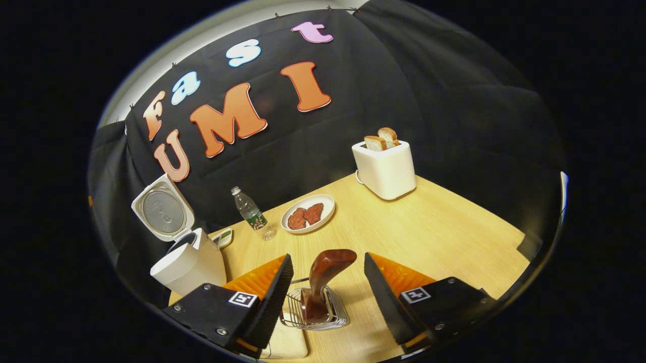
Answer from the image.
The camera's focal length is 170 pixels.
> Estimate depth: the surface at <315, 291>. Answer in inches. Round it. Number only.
5
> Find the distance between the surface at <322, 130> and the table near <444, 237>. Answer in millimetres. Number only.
665
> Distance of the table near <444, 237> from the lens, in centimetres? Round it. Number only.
25
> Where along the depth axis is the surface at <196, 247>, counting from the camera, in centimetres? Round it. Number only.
31
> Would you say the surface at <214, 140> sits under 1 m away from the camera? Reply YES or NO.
YES.
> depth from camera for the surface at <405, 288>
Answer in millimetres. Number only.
72
